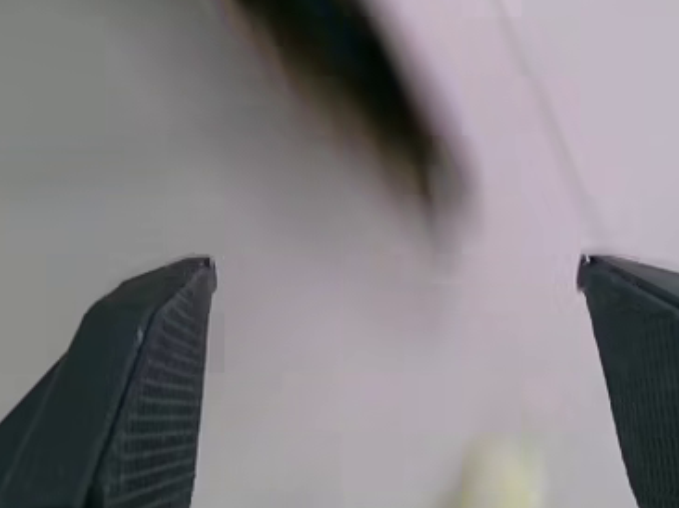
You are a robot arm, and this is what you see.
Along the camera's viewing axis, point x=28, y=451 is 61 mm out.
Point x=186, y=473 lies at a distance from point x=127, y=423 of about 20 mm.
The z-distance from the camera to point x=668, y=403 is 76 mm.
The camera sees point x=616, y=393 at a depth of 91 mm.
